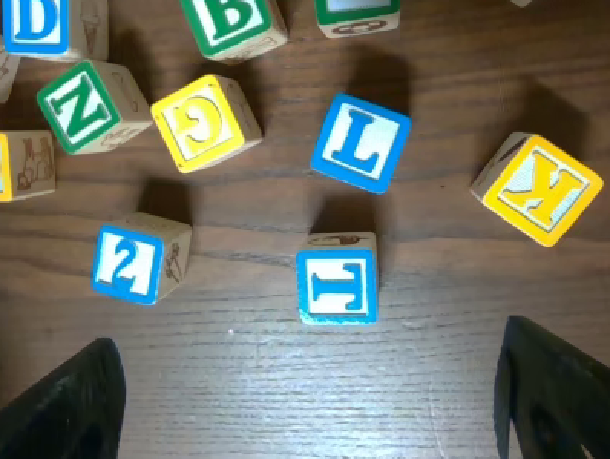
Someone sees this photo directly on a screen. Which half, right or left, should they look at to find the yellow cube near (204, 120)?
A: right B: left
B: left
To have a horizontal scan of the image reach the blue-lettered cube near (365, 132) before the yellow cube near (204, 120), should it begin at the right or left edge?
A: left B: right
B: right
